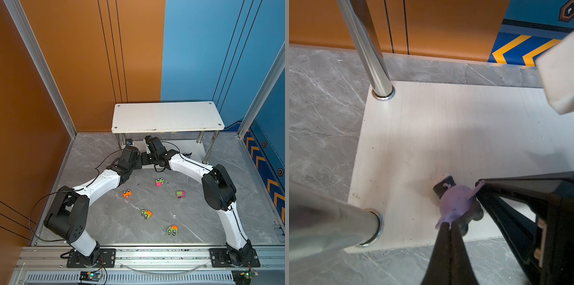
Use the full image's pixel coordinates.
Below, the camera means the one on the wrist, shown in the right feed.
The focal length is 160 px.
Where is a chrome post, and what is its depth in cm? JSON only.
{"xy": [375, 69], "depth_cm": 18.4}
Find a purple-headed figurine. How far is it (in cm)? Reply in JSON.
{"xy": [455, 202], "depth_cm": 13.9}
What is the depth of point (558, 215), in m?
0.081
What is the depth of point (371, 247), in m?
0.146
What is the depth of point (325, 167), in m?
0.232
